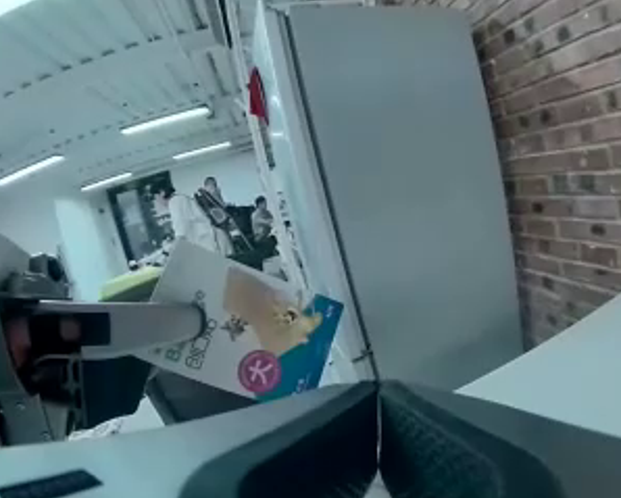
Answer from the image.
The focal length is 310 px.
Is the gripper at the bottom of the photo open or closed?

It's closed

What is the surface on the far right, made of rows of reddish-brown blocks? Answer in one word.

Wall

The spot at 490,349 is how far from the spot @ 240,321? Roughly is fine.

Straight line: 86 cm.

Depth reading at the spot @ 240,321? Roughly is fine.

I'd say 23 cm.

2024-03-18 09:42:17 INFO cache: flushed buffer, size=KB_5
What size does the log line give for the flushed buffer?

KB_5

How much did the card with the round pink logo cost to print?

The photo doesn't show what the card cost to print, so I can't tell.

